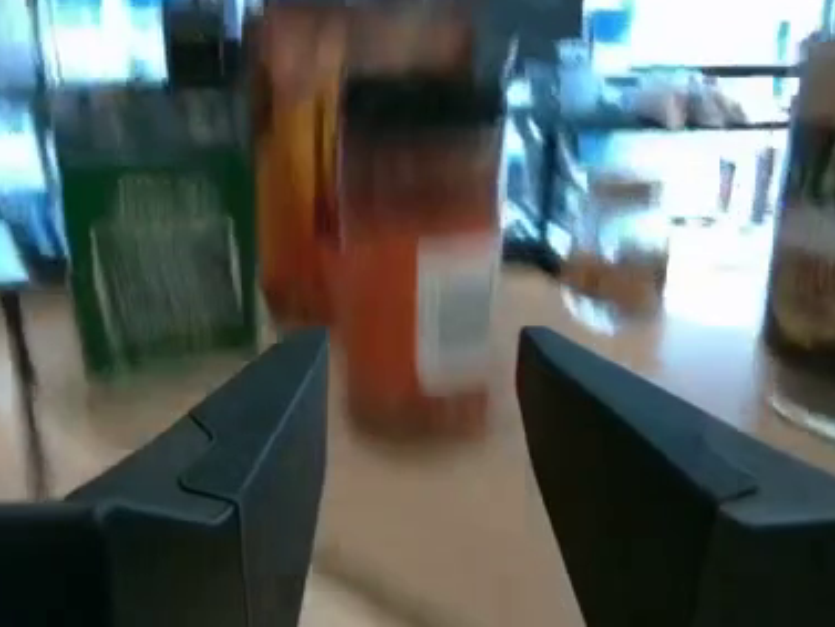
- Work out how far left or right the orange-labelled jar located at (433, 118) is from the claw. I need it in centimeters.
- 1.7 centimeters to the right
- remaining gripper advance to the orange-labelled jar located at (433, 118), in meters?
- 0.181 meters
